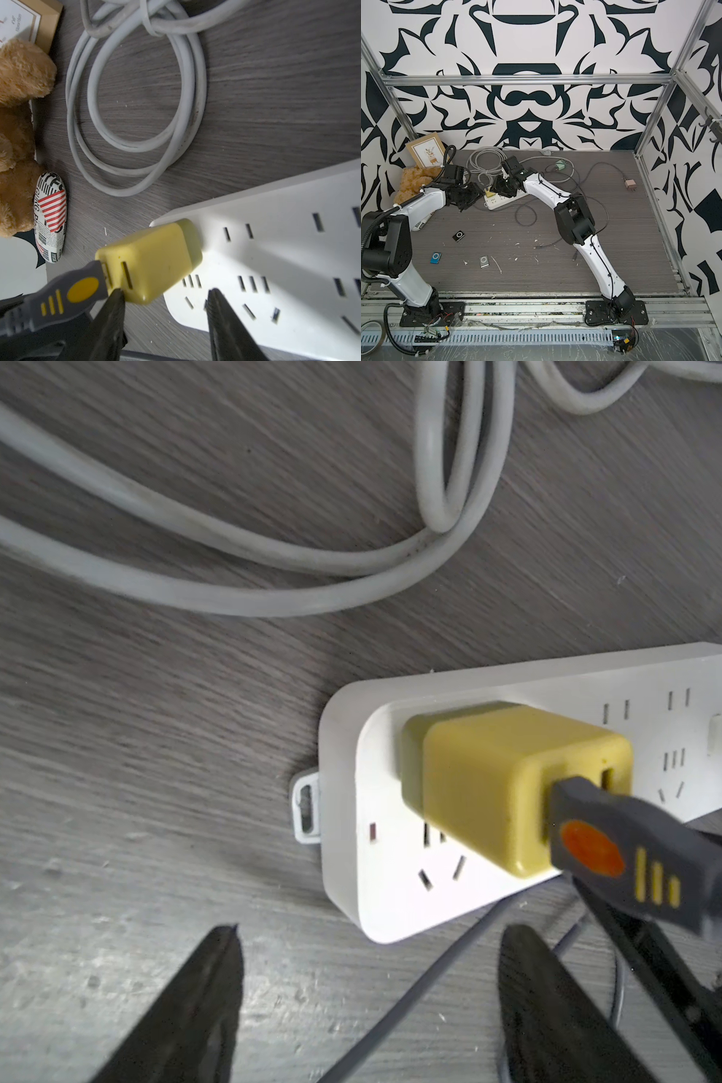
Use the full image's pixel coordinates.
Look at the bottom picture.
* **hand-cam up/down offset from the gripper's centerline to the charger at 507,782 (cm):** up 2
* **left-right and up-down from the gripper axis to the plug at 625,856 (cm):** right 5, then up 1
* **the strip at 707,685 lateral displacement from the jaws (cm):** right 15
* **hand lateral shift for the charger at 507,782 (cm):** right 3
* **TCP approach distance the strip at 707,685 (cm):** 13
